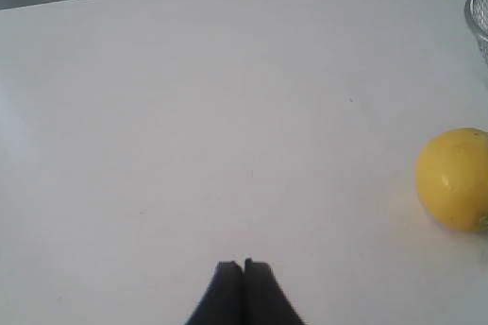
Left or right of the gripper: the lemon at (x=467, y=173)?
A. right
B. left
A
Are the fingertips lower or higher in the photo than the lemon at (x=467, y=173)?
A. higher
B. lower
B
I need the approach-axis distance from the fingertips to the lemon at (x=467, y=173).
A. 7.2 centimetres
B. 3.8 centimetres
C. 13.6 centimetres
C
